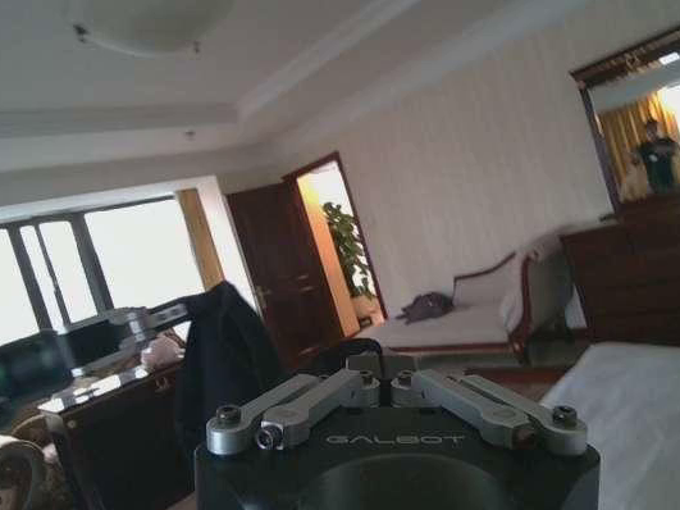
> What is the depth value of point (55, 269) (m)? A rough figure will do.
4.8 m
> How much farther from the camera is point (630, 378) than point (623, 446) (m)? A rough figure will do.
0.3 m
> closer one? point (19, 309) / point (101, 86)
point (101, 86)
